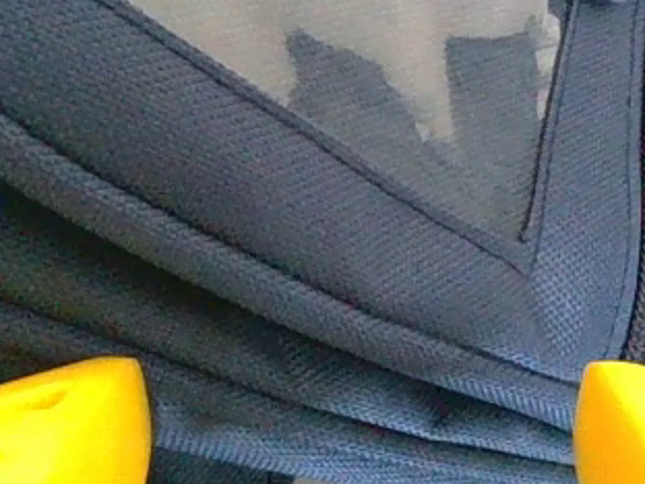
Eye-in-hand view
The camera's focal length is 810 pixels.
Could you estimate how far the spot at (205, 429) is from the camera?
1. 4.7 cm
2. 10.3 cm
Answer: 2.
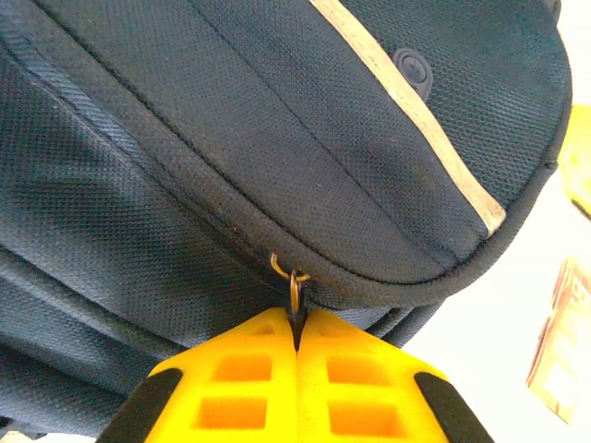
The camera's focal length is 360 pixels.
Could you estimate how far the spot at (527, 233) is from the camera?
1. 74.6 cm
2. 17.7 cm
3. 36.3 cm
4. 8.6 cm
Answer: 3.
